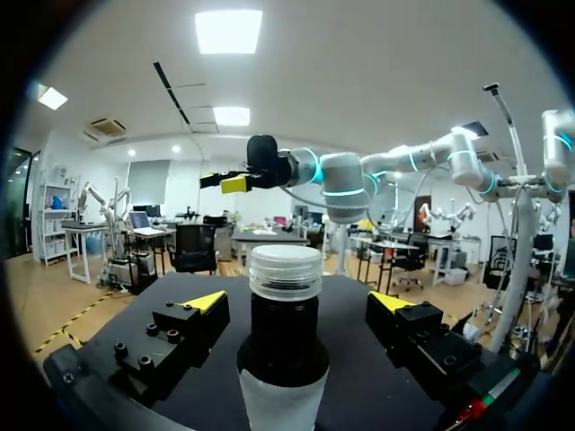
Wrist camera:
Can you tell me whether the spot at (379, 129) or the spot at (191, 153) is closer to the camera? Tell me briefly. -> The spot at (379, 129) is closer to the camera.
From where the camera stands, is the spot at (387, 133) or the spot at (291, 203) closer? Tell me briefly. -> The spot at (387, 133), it seems.
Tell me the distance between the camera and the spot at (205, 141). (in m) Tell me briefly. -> Around 2.87 m.
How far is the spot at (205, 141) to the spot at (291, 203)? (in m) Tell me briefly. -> Around 2.20 m.
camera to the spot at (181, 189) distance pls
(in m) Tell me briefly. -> 3.53 m from the camera.
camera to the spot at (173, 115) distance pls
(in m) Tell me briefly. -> 2.02 m.
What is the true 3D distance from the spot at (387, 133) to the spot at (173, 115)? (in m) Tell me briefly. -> The distance is about 3.30 m.
